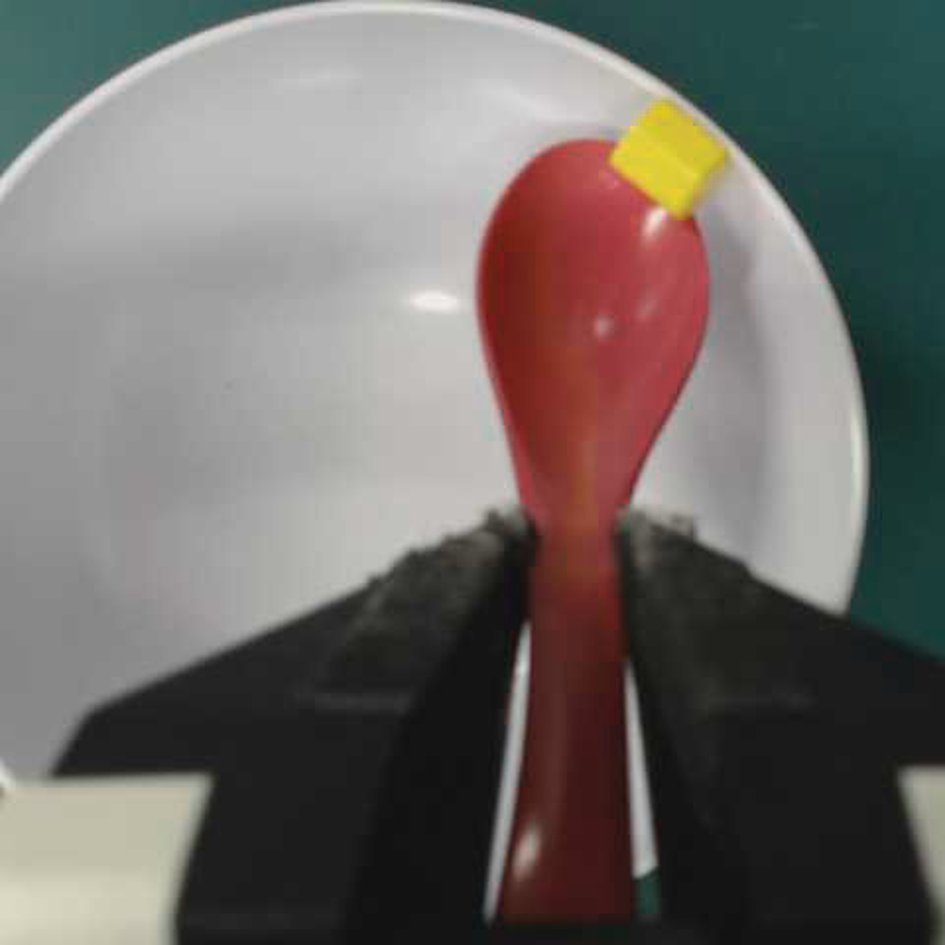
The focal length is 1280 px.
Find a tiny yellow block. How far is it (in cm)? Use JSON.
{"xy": [666, 156], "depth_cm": 19.5}
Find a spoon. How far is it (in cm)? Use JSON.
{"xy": [591, 274], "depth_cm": 19.1}
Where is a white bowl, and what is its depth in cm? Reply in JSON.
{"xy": [233, 404], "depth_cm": 24.5}
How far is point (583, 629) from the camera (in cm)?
13.9
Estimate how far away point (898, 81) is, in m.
0.283
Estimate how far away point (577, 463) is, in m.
0.164
